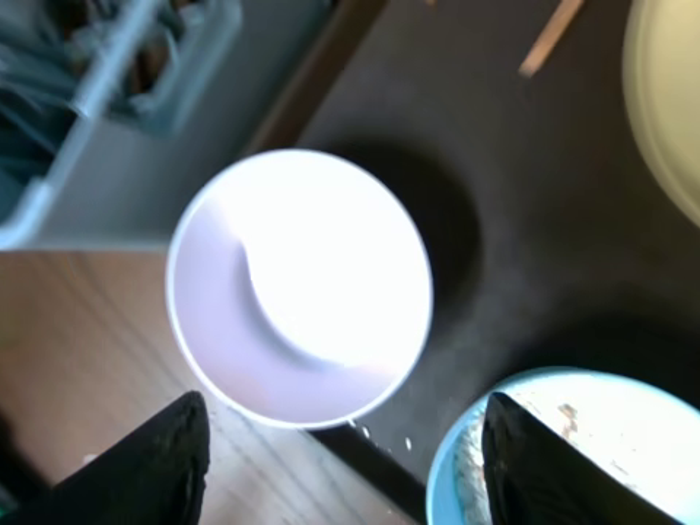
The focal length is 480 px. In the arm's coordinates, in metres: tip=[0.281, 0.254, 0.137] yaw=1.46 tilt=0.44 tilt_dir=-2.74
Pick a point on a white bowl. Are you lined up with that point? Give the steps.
White bowl: pixel (301, 274)
Going straight down, the gripper lands at: (399, 330)
Offset right in the picture ≈ -0.056 m
Offset up in the picture ≈ 0.020 m
Picture right, in the arm's axes = (cos(yaw), sin(yaw)) = (cos(1.46), sin(1.46)) = (0.111, 0.994)
Picture up, in the arm's axes = (-sin(yaw), cos(yaw)) = (-0.994, 0.111)
Move = offset right * picture right + offset up * picture up = -0.056 * (0.111, 0.994) + 0.020 * (-0.994, 0.111) = (-0.026, -0.053) m
Goal = tip + move = (0.281, 0.254) + (-0.026, -0.053) = (0.255, 0.201) m
Length of the move = sqrt((-0.026)^2 + (-0.053)^2) = 0.059 m
Lined up (within 0.02 m)? 0.059 >= 0.02, so no
